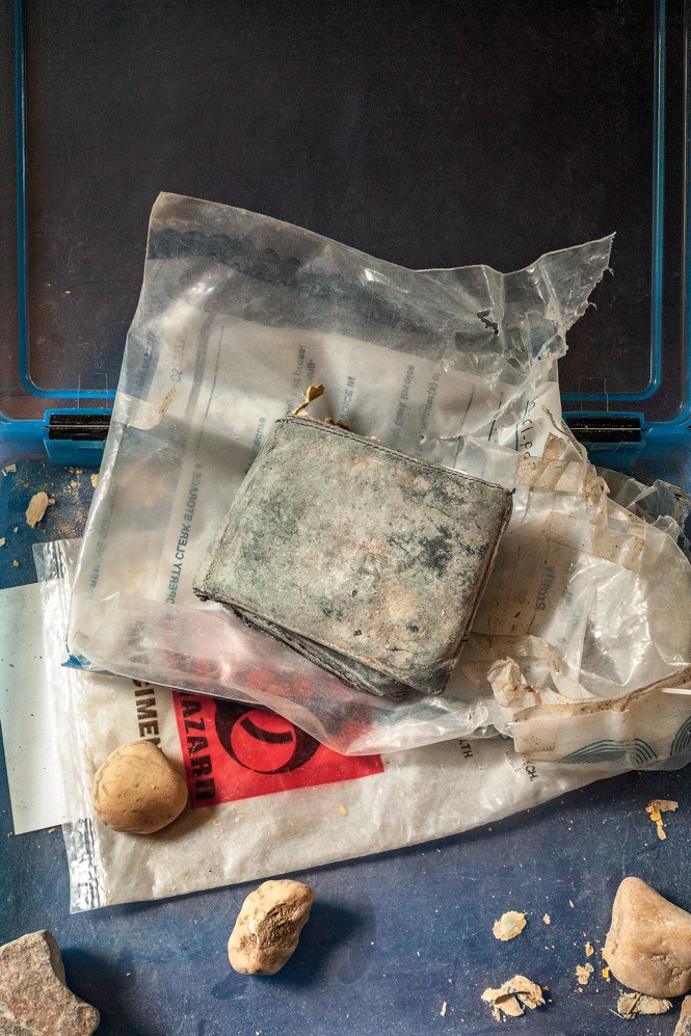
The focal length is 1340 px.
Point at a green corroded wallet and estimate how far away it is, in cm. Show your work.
Position in the image: (356, 556)
Edges: (232, 506), (478, 600)
Apparent size = √((478 − 232)² + (600 − 506)²) = 263 px
Physical size ≈ 10.5 cm
Distance = focal length × physical size ÷ apparent size = 1340 × 10.5 ÷ 263 = 53.5 cm
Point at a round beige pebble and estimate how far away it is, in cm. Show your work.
Position in the image: (138, 790)
Edges: (94, 784), (186, 795)
Apparent size = √((186 − 94)² + (795 − 784)²) = 93 px
Physical size ≈ 3.9 cm
Distance = focal length × physical size ÷ apparent size = 1340 × 3.9 ÷ 93 = 56.2 cm
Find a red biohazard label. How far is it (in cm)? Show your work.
Position in the image: (254, 753)
Edges: (181, 739), (380, 772)
Apparent size = √((380 − 181)² + (772 − 739)²) = 202 px
Physical size ≈ 8.8 cm
Distance = focal length × physical size ÷ apparent size = 1340 × 8.8 ÷ 202 = 58.4 cm
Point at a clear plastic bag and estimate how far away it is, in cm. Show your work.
Position in the image: (256, 784)
Edges: (60, 754), (605, 775)
Apparent size = √((605 − 60)² + (775 − 754)²) = 545 px
Physical size ≈ 23.5 cm
Distance = focal length × physical size ÷ apparent size = 1340 × 23.5 ÷ 545 = 57.8 cm
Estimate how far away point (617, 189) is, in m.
0.594
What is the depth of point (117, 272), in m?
0.591
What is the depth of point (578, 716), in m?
0.550
